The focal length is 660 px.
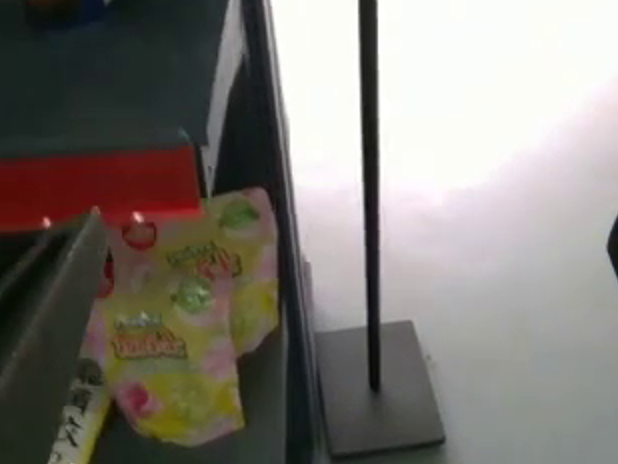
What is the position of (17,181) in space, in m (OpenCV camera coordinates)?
(-0.163, -0.028, 0.372)

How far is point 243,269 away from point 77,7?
310mm

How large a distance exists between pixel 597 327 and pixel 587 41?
1127 millimetres

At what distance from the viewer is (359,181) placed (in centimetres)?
177.8

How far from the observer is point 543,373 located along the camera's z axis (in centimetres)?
137.1

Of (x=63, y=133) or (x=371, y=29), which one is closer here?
(x=63, y=133)

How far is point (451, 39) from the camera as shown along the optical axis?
2212mm

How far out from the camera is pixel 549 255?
1.58 metres

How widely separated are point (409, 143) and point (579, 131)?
47.8cm

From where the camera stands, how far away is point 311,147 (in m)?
1.91

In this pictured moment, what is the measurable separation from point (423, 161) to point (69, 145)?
1.54 metres

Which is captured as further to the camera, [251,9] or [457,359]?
[457,359]

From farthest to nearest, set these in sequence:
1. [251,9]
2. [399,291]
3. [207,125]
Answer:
[399,291] → [251,9] → [207,125]

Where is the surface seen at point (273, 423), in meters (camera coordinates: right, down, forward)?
(-0.037, 0.206, 0.706)

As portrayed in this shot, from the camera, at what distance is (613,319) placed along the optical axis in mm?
1444

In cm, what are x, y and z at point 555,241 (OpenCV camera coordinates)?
(60.1, 2.3, 161.4)

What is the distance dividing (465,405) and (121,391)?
0.86 meters

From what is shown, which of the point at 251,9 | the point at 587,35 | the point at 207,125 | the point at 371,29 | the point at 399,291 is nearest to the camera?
the point at 207,125

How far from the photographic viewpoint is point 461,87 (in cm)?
204.7

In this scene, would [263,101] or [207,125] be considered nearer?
[207,125]

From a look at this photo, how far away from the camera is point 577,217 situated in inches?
65.53

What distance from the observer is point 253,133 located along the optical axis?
72.4 centimetres

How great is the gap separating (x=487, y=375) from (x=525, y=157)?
2.320 feet
